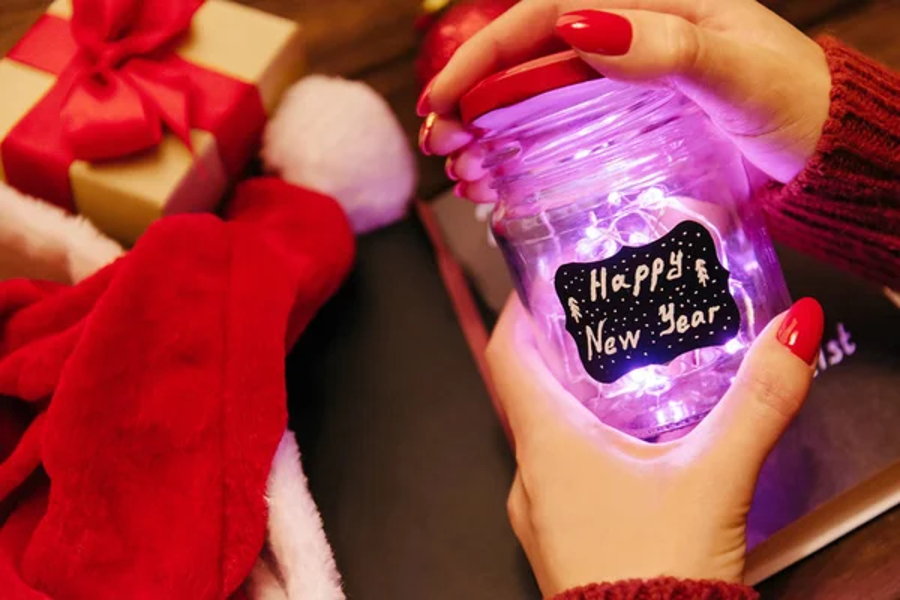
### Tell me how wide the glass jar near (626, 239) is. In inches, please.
3.2 inches

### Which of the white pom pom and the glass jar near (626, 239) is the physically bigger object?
The glass jar

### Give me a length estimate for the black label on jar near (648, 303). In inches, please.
2.1 inches

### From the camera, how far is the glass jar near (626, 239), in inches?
16.5 inches

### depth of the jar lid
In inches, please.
15.2 inches

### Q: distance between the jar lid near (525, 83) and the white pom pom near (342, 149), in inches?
5.6 inches

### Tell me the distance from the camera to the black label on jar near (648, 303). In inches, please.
15.8 inches

